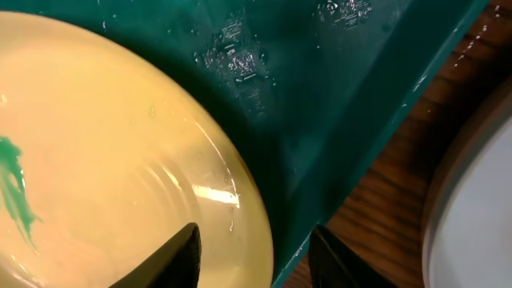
L/R offset from the jaws to the turquoise tray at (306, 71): 0.020 meters right
remaining stroke from the fingertips to the turquoise tray: 0.030 meters
the plate at (123, 168) separation from fingertips: 0.071 meters
